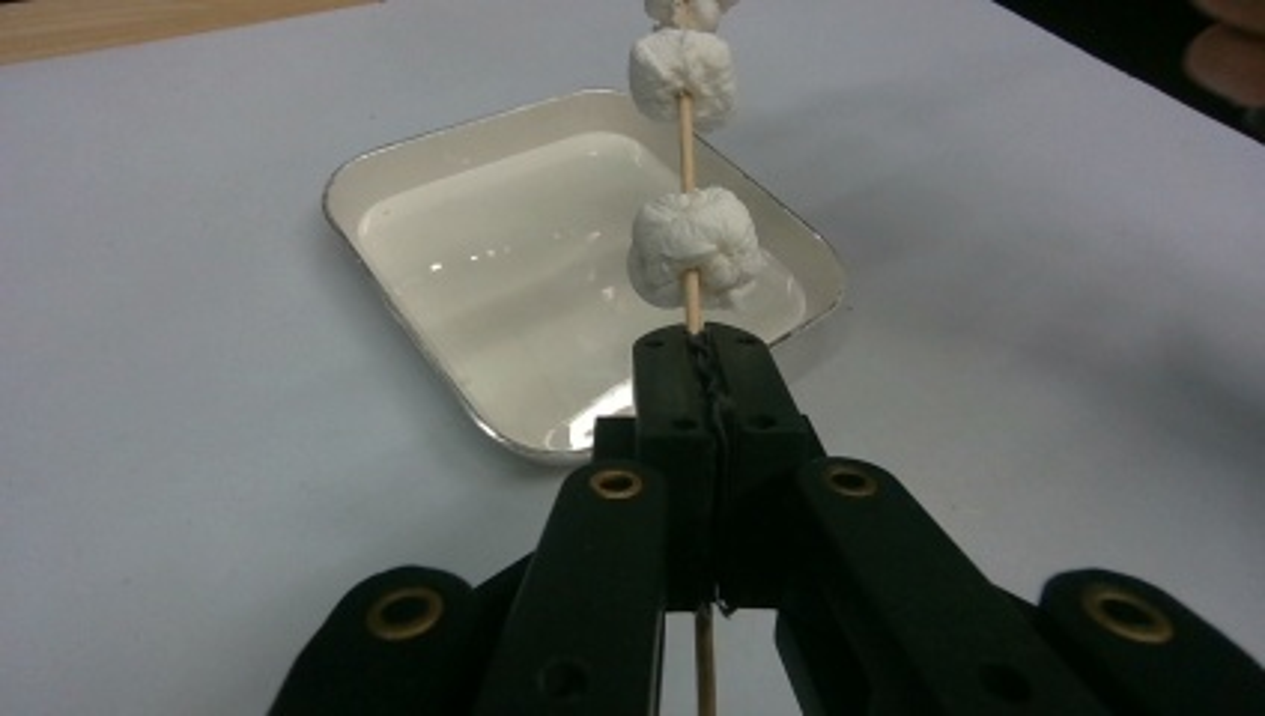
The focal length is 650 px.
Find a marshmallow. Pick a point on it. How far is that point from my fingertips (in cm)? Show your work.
Where the fingertips would meet: at (691, 395), depth ≈ 11.2 cm
Marshmallow: at (690, 228), depth ≈ 12.1 cm
Forward = object depth - fingertip depth = 12.1 - 11.2 = 0.9 cm
Right of the fingertips ≈ 0.1 cm
Down from the fingertips ≈ -3.1 cm
Straight-line distance = √(forward² + right² + down²) = √(0.9² + 0.1² + (-3.1)²) = 3.2 cm
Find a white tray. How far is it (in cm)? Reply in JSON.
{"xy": [481, 213], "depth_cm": 25.3}
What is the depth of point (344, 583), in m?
0.165
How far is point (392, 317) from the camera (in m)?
0.219
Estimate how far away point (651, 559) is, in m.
0.062
